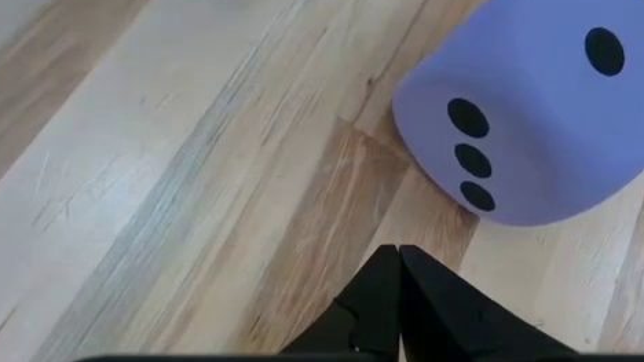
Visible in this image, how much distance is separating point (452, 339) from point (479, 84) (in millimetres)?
95

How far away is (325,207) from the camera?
0.627ft

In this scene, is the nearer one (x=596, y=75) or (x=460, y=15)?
(x=596, y=75)

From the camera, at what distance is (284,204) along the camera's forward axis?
7.37 inches

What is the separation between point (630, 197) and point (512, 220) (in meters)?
0.11

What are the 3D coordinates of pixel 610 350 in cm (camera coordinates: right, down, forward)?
(14.7, 8.6, 21.2)

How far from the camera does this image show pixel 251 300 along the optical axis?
0.581ft

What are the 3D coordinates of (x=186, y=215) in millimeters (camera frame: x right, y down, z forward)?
(-52, 13, 178)

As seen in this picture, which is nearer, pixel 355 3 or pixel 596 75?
pixel 596 75

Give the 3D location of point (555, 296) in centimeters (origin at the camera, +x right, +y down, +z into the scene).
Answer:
(11.6, 5.7, 21.0)

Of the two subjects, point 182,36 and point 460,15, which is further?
point 460,15

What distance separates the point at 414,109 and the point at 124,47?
0.12 metres

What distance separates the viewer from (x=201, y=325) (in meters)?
0.17

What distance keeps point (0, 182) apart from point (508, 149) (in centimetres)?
17.6

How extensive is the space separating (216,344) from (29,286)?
0.07 meters

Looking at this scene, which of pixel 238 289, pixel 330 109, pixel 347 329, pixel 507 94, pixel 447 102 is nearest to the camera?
pixel 347 329

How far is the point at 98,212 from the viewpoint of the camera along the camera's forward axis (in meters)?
0.17

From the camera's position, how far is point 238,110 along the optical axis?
190 millimetres

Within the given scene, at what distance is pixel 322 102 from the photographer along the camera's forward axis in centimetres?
19.9

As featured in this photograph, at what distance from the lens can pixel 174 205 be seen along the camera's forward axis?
0.582ft

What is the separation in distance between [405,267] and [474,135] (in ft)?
0.26

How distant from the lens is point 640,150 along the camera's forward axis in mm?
134

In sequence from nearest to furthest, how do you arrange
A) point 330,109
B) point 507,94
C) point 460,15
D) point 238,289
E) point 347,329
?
point 347,329 < point 507,94 < point 238,289 < point 330,109 < point 460,15
